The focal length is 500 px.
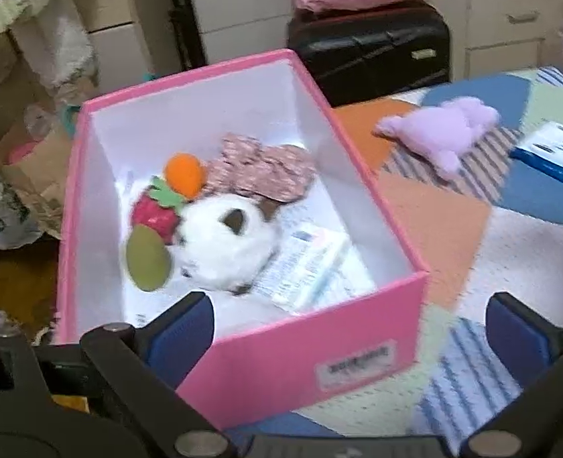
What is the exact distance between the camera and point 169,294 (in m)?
0.397

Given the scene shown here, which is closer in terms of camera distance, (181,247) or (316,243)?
(181,247)

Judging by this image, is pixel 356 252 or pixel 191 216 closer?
pixel 191 216

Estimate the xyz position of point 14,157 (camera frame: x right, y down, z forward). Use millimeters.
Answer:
(-638, -153, 1057)

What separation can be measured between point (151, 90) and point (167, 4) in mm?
1003

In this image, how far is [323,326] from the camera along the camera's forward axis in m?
0.250

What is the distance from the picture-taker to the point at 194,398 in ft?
0.893

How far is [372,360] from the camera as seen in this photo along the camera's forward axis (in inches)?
11.48

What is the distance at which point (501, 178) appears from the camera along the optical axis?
0.430 metres

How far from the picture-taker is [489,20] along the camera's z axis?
117.1cm

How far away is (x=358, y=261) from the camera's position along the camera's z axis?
38.7 cm

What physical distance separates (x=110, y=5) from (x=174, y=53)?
0.276m

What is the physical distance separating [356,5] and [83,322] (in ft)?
2.973

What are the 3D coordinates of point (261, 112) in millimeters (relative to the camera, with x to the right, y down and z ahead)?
(-20, -112, 473)

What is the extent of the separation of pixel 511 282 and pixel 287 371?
0.193m

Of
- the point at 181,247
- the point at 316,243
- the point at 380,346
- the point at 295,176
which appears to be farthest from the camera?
the point at 295,176

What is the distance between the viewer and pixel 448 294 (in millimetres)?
358

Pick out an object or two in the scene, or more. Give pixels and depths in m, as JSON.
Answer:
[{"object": "white panda plush", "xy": [221, 242], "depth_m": 0.347}, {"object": "purple plush", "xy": [441, 127], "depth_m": 0.445}, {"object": "red strawberry", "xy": [152, 214], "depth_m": 0.411}, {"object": "open pink box", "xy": [312, 338], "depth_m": 0.255}, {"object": "tissue pack", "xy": [315, 267], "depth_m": 0.367}, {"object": "orange ball", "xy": [184, 171], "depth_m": 0.452}]
